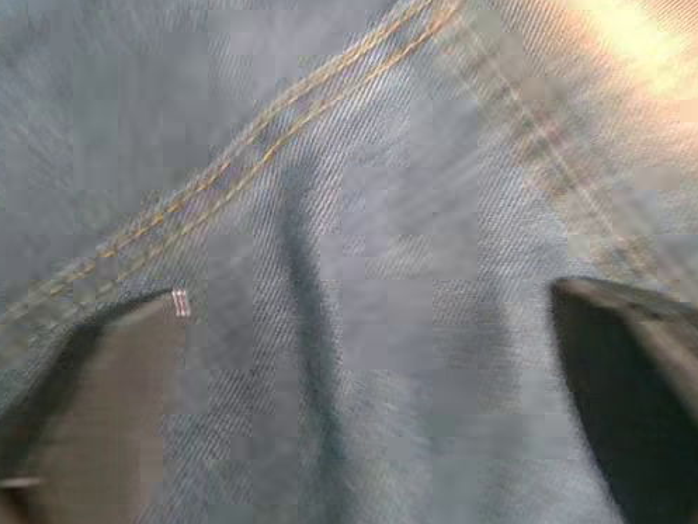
Report the depth value at the surface at x=200, y=387. Give it in inches. Return JSON. Answer: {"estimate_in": 5}
Which object lies further away from the lens, the surface at x=662, y=371 or the surface at x=417, y=321? Return JSON. Answer: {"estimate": "surface at x=417, y=321"}
Need depth of the surface at x=118, y=262 from the camera. Give it in inches. Return JSON. Answer: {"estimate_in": 5}
please estimate depth for the surface at x=298, y=461
Give it in inches. Return JSON. Answer: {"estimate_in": 5}
